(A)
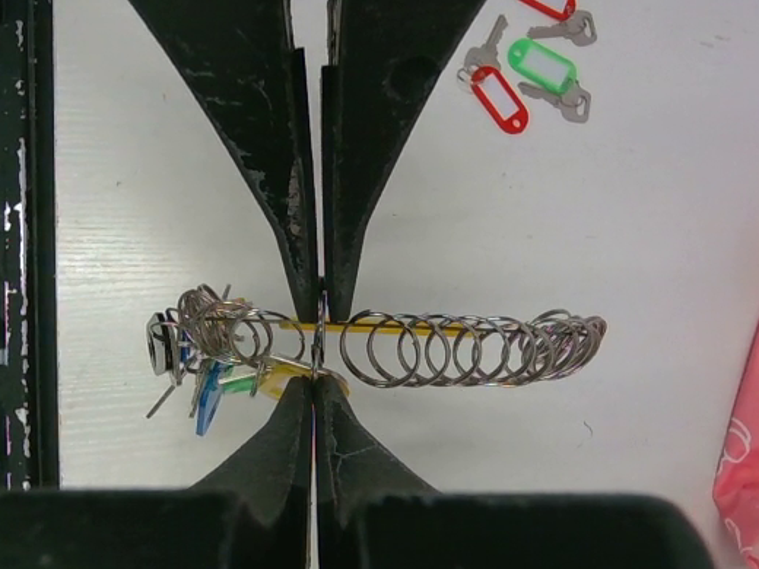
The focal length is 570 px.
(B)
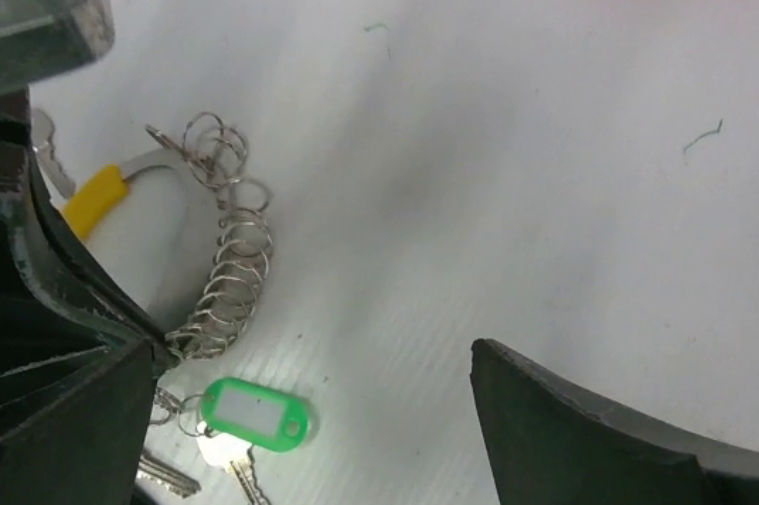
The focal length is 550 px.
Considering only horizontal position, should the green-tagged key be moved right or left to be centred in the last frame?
Right.
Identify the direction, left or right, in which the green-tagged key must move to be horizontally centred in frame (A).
Left.
